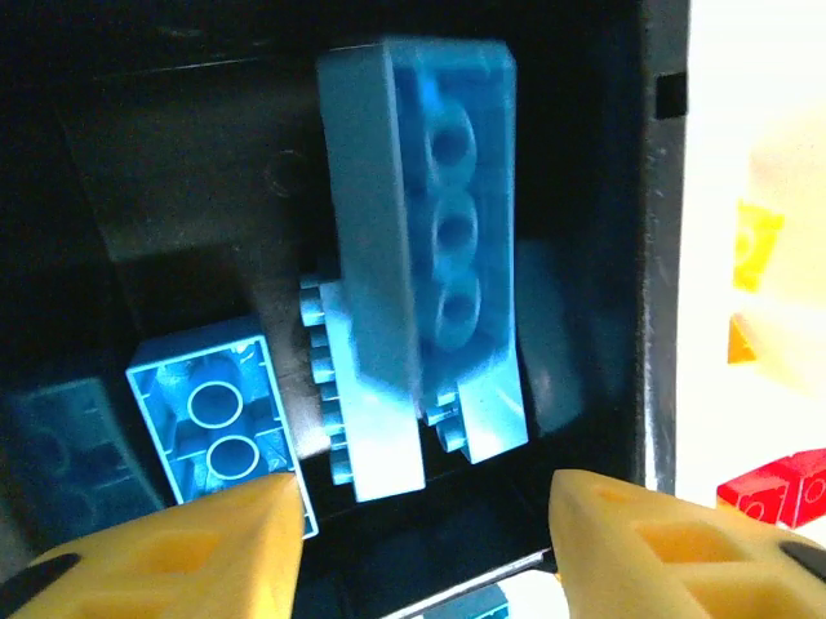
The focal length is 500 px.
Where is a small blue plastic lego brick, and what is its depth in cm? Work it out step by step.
Location: (204, 390)
Opposite edges: (160, 457), (286, 422)
Apparent span = √((286 - 160)² + (457 - 422)²) = 131 px
Real span ≈ 3.0 cm
Distance from the camera = focal length · real span / apparent span = 500 · 3.0 / 131 = 11.5 cm
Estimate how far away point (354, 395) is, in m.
0.131
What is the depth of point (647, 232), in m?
0.090
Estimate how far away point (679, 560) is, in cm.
7.1
